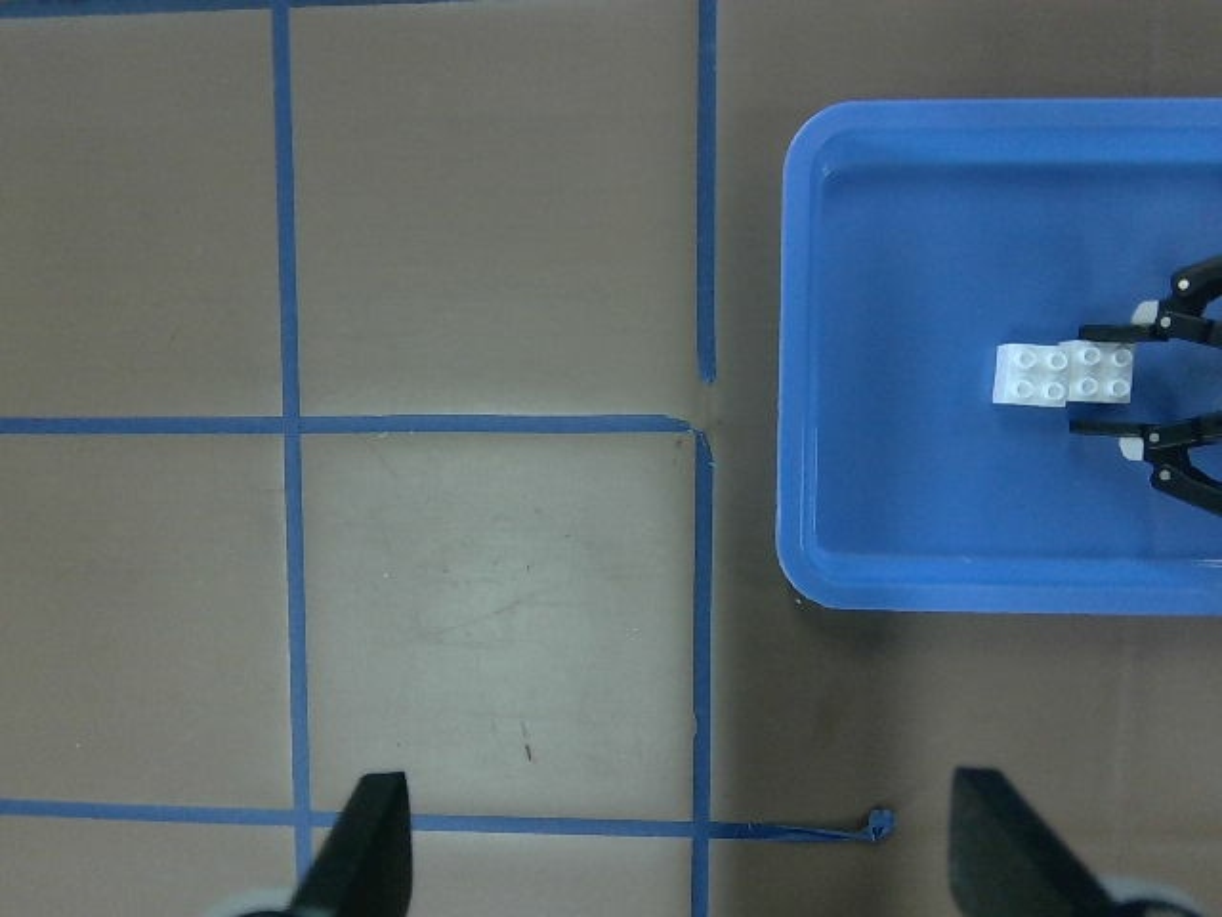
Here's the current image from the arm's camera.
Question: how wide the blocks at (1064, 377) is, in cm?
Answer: Somewhere near 3.3 centimeters.

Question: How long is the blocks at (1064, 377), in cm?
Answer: Somewhere around 6.8 centimeters.

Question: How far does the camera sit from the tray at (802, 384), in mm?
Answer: The camera is 471 millimeters from the tray at (802, 384).

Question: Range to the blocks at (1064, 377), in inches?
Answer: Somewhere near 18.6 inches.

